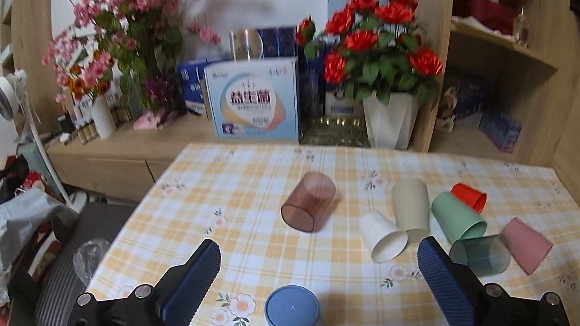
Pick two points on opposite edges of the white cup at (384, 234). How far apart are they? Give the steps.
Real size ≈ 5.4 cm
Edges: (365, 243), (398, 228)
Apparent size = √((398 − 365)² + (243 − 228)²) = 36 px
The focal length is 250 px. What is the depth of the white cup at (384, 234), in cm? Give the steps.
Depth = focal length × real size ÷ apparent size = 250 × 5.4 ÷ 36 = 37.5 cm
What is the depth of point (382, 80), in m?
0.527
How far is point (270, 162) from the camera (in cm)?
60.1
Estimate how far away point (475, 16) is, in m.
0.562
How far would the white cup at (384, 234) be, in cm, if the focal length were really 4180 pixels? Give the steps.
Depth = focal length × real size ÷ apparent size = 4180 × 5.4 ÷ 36 = 627.0 cm
